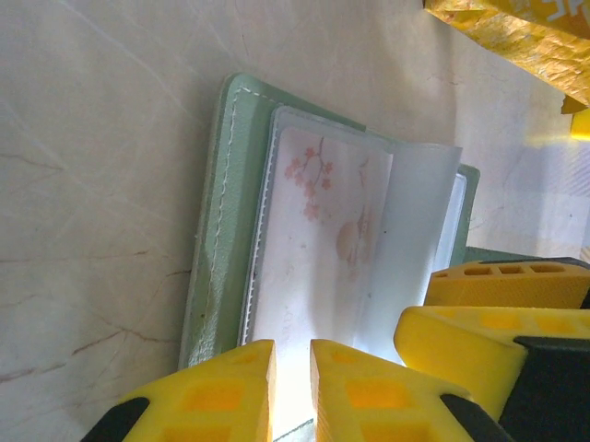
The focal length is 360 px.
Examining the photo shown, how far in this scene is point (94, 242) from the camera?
72 mm

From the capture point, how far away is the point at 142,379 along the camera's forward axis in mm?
84

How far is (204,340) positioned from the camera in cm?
8.7

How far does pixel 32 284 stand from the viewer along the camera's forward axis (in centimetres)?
6.6

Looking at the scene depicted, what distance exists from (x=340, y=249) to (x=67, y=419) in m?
0.080

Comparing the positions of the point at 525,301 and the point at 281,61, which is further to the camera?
the point at 525,301

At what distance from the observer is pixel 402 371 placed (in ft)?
0.236

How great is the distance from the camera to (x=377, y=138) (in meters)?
0.118

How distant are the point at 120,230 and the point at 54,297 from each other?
17 mm

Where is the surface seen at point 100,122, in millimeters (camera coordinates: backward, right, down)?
(-69, -36, -19)

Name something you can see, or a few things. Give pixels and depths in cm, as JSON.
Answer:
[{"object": "open card holder", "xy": [210, 239], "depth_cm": 8.2}]

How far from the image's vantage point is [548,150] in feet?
1.075

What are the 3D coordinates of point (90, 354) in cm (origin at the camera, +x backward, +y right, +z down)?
(-7.5, -4.2, 2.8)

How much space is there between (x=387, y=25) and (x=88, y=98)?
0.106m

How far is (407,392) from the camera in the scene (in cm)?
6.6

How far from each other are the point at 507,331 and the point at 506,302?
0.044 meters

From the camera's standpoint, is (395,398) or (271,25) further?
(271,25)

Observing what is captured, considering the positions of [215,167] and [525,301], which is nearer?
[215,167]
